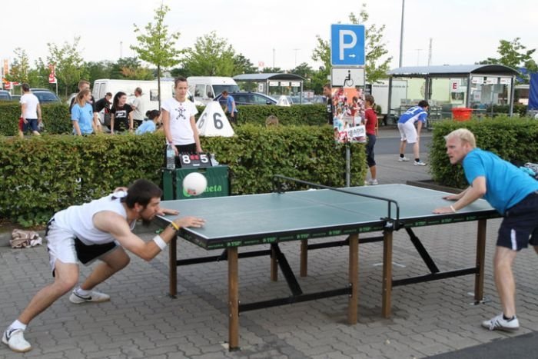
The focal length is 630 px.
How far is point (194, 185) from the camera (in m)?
6.10
